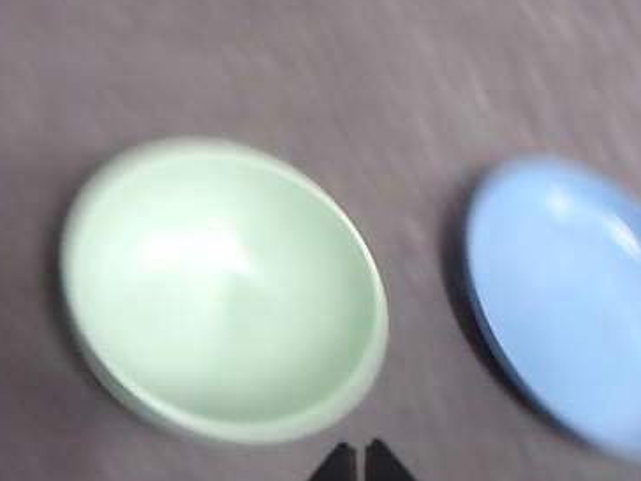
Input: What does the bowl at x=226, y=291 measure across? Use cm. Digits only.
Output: 13.8
